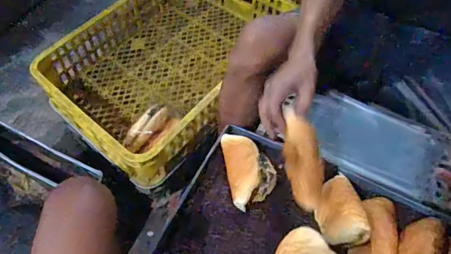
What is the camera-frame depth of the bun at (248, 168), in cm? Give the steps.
Opposite edges: (227, 133), (245, 212)
Actual size across the view ≈ 15.0 cm
Size in the image = sqrt((245 - 227)^2 + (212 - 133)^2) = 81 px
Focal length ≈ 380 px
Depth = focal length * actual size / size in the image = 380 * 15.0 / 81 = 70.4 cm
